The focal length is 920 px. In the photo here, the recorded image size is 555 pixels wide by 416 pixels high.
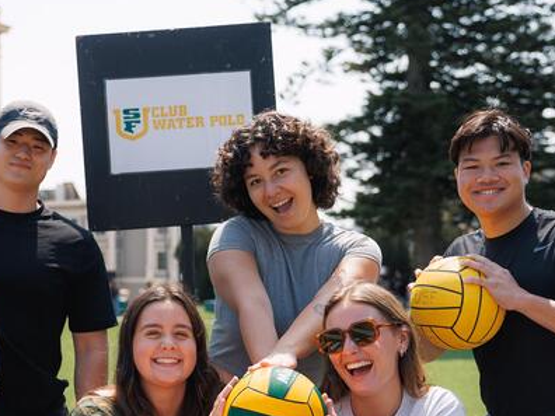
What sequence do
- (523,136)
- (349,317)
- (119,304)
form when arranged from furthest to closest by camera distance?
(119,304)
(523,136)
(349,317)

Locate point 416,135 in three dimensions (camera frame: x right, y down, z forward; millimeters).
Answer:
(4056, -2122, 27501)

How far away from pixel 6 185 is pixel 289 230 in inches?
51.2

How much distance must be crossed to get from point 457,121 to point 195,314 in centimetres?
2471

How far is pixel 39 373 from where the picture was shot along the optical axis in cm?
393

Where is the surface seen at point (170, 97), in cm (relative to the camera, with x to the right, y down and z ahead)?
(-54, -55, 460)

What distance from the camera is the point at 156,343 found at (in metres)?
3.14

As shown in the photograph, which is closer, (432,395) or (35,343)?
(432,395)

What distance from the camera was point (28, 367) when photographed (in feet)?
12.8

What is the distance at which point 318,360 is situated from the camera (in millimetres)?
3511

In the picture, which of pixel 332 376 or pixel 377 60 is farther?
pixel 377 60

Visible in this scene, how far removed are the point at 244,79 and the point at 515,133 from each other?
150cm

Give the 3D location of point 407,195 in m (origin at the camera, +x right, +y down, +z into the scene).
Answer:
(3.78, -0.36, 27.50)

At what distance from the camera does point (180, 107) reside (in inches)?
180

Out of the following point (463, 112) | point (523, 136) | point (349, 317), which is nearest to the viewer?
point (349, 317)

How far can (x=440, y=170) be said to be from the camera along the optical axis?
87.3ft

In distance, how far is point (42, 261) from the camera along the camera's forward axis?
3939mm

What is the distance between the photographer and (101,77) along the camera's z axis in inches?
181

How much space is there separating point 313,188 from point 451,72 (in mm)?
25406

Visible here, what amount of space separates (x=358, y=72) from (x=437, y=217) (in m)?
5.02

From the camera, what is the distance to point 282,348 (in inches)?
126

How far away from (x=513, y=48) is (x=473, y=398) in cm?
1659
